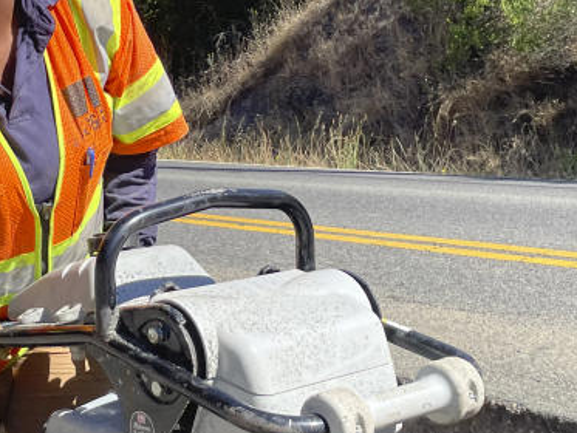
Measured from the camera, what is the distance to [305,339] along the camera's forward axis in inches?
75.7

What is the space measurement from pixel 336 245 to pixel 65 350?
3444 mm

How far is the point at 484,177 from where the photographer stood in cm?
1062

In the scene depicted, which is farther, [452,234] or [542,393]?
[452,234]

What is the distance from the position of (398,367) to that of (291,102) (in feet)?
44.8

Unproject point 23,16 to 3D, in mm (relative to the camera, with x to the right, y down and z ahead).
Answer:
(-638, -485, 2559)

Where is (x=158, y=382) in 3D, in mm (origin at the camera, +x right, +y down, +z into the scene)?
(-234, 300, 1932)

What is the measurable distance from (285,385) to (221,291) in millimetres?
238

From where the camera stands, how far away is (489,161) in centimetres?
1280

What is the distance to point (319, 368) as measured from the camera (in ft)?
6.31

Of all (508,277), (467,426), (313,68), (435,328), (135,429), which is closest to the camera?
(135,429)

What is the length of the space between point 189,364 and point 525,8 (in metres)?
11.9

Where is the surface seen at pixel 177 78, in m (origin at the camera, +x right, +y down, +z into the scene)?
(-2.17, -2.69, 20.87)

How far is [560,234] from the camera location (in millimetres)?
6368

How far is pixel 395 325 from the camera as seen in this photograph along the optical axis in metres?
2.27

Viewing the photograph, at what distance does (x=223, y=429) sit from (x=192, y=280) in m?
0.46

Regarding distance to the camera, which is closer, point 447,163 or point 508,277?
point 508,277

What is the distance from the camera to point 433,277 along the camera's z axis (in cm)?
519

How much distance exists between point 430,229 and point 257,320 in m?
4.88

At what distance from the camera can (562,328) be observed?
408 centimetres

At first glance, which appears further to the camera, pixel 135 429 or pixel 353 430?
pixel 135 429

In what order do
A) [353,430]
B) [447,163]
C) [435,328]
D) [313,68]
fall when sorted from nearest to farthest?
[353,430]
[435,328]
[447,163]
[313,68]

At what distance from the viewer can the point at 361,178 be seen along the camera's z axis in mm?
10156
